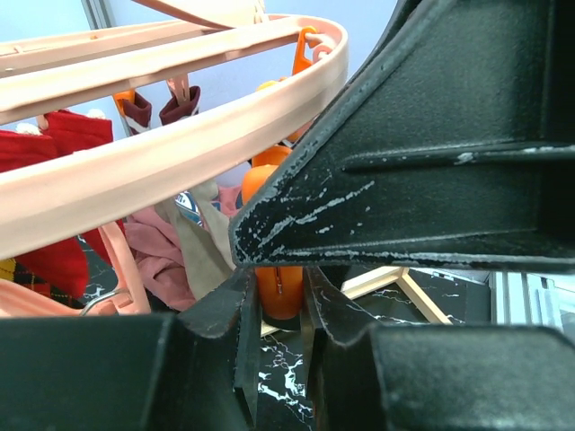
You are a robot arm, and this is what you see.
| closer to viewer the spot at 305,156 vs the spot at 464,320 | the spot at 305,156 |
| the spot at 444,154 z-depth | 0.08 m |
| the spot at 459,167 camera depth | 0.08 m |
